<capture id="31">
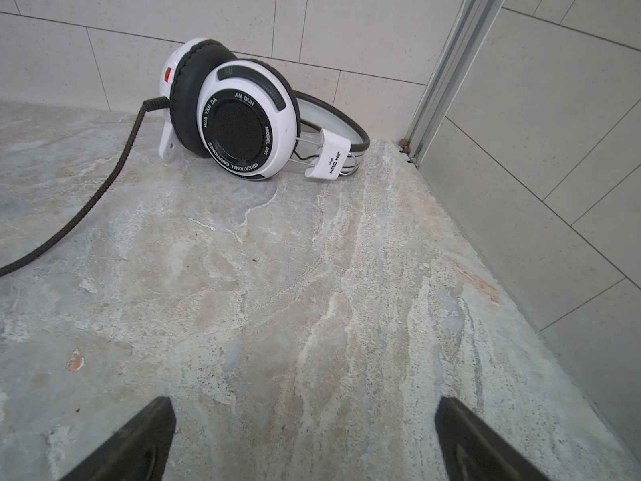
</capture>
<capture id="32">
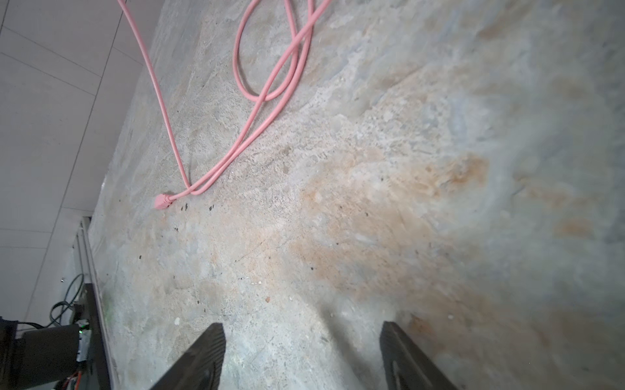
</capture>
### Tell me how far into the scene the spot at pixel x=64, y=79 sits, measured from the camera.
412 mm.

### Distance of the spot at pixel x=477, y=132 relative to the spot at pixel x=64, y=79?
637 mm.

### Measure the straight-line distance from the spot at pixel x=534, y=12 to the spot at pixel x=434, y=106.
43 mm.

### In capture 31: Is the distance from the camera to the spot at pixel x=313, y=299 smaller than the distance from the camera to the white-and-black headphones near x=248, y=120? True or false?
True.

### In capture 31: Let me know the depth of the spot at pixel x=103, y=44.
320 mm.

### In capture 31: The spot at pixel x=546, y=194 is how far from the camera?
310 mm.

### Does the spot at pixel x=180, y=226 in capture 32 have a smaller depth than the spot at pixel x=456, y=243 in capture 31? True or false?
True.

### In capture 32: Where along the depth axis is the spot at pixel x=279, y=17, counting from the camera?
188 mm.

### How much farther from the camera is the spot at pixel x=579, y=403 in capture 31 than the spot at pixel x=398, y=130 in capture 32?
93 mm.

